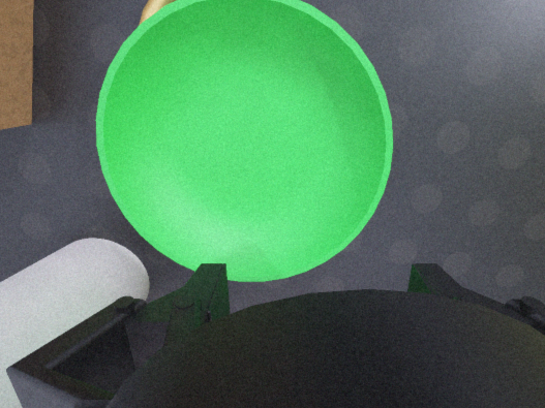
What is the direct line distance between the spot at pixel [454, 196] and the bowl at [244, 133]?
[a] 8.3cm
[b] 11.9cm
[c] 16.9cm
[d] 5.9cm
[b]
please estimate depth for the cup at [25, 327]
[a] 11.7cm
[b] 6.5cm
[a]
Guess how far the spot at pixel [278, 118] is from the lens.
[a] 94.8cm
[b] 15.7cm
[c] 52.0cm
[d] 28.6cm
[b]
